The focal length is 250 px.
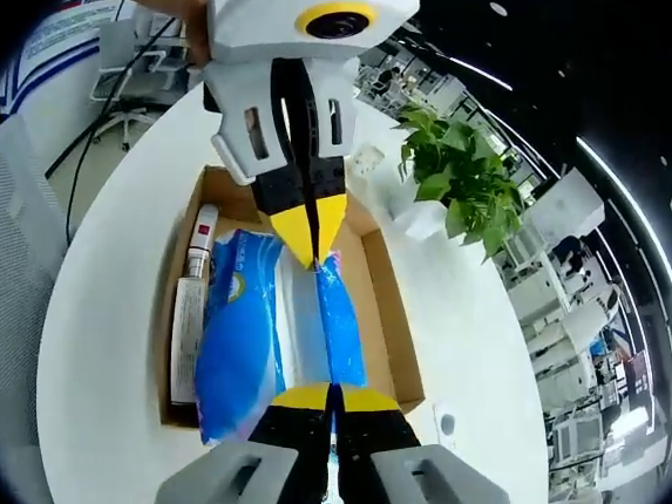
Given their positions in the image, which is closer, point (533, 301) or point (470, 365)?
point (470, 365)

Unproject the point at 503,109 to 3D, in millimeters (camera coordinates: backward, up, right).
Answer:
(-4266, 3563, 4049)

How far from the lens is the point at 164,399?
128mm

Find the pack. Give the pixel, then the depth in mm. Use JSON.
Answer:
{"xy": [246, 341], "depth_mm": 108}

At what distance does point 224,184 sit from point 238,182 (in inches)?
8.61

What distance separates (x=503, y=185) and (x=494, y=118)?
663.5 centimetres

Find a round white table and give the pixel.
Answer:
(100, 353)

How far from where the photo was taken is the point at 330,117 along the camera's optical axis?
0.118m

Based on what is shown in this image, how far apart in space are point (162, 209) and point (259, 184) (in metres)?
0.291

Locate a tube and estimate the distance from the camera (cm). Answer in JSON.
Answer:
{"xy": [189, 318], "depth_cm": 18.6}

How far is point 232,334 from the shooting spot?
10.9 cm

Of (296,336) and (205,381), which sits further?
(296,336)

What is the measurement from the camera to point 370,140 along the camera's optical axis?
916mm

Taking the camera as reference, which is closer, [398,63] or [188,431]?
[188,431]

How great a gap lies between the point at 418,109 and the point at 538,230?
2989 millimetres

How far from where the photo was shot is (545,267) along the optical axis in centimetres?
214.7

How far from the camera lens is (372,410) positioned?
7.7 cm

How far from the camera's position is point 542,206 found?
3709 mm

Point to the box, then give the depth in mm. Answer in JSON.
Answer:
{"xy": [382, 307], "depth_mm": 371}

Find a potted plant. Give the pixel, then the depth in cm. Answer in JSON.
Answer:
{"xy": [463, 178], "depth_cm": 43.6}

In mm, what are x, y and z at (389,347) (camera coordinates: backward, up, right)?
(-338, -139, 79)

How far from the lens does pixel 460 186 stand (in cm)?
44.1
